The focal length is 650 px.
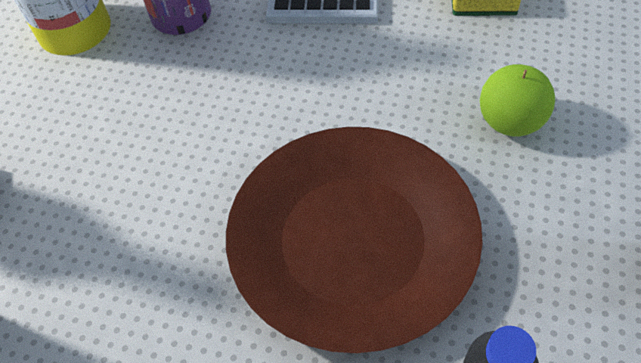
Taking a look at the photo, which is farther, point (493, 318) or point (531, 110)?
point (531, 110)

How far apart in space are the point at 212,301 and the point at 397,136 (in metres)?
0.236

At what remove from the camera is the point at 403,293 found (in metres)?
0.567

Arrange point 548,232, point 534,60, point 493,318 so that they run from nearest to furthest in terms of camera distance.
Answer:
point 493,318, point 548,232, point 534,60

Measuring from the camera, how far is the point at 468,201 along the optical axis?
23.36 inches

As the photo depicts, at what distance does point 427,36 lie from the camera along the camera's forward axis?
2.430ft

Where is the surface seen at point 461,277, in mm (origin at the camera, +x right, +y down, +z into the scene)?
(120, 82, 555)

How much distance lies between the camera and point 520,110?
609mm

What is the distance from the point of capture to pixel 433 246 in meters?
0.588

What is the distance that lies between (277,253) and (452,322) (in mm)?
166

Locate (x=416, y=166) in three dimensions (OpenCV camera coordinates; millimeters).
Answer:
(92, -14, 626)

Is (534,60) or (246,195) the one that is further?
(534,60)

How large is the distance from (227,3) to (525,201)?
424 mm

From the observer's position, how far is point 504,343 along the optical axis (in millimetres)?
423

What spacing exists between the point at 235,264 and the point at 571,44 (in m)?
0.443

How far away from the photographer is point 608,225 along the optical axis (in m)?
0.597

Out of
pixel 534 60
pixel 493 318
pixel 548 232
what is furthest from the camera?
pixel 534 60

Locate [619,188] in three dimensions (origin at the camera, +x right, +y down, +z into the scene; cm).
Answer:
(28.3, 0.7, 61.8)

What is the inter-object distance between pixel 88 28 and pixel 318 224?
0.364 metres

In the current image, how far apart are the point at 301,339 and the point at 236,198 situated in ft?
0.496

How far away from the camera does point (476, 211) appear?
23.06 inches

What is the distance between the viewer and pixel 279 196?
62.4 cm
